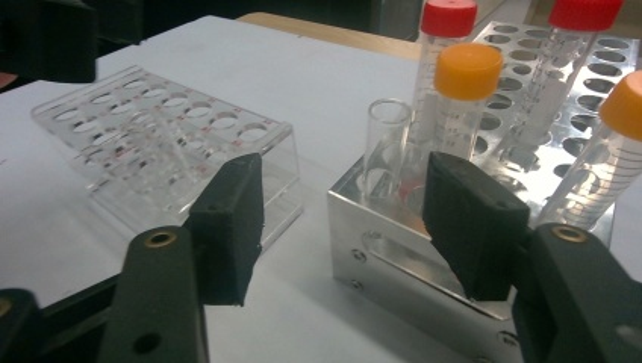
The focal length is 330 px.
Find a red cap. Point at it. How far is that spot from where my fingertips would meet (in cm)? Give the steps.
Where the fingertips would meet: pixel (346, 200), depth ≈ 11.2 cm
Red cap: pixel (451, 15), depth ≈ 12.7 cm
Forward = object depth - fingertip depth = 12.7 - 11.2 = 1.5 cm
Right of the fingertips ≈ 4.2 cm
Down from the fingertips ≈ -7.1 cm
Distance = sqrt(forward^2 + right^2 + down^2) = sqrt(1.5^2 + 4.2^2 + (-7.1)^2) = 8.4 cm
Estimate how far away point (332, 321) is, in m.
0.176
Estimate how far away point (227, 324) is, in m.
0.177
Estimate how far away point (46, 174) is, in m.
0.276
